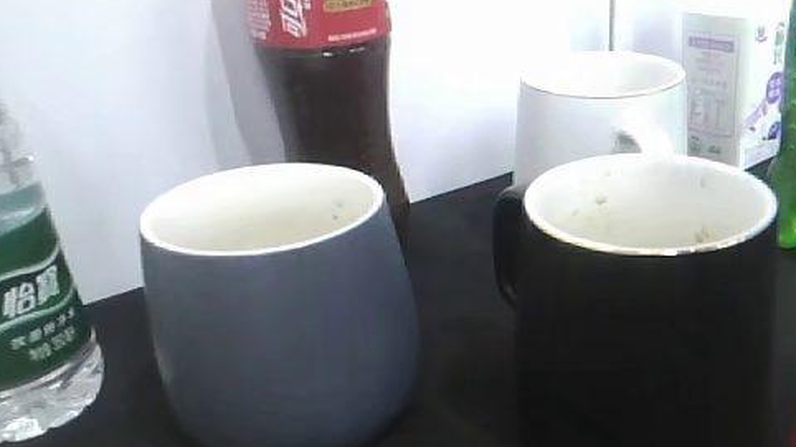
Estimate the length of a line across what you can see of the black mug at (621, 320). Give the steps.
True size ≈ 8.0 cm
Opposite edges: (517, 320), (772, 320)
Size in pixels = 772 − 517 = 255 px
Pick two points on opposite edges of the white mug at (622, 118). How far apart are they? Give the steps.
True size ≈ 8.0 cm
Opposite edges: (517, 118), (686, 118)
Size in pixels = 686 − 517 = 169 px
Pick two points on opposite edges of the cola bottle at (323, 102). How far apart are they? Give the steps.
True size ≈ 5.1 cm
Opposite edges: (273, 107), (388, 96)
Size in pixels = √((388 − 273)² + (107 − 96)²) = 116 px
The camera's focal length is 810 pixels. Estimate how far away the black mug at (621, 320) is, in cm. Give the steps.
Distance from the camera = focal length × true size / size in pixels = 810 × 8.0 / 255 = 25.4 cm
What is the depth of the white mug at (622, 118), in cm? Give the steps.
Distance from the camera = focal length × true size / size in pixels = 810 × 8.0 / 169 = 38.3 cm
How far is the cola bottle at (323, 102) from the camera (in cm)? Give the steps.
Distance from the camera = focal length × true size / size in pixels = 810 × 5.1 / 116 = 35.6 cm
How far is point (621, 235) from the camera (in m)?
0.301
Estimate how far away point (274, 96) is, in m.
0.362
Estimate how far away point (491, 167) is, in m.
0.507
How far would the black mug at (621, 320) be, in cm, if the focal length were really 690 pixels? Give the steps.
Distance from the camera = focal length × true size / size in pixels = 690 × 8.0 / 255 = 21.6 cm
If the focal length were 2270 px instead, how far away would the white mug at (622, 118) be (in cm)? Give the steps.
Distance from the camera = focal length × true size / size in pixels = 2270 × 8.0 / 169 = 107.5 cm
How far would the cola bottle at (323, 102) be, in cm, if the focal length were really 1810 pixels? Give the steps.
Distance from the camera = focal length × true size / size in pixels = 1810 × 5.1 / 116 = 79.6 cm
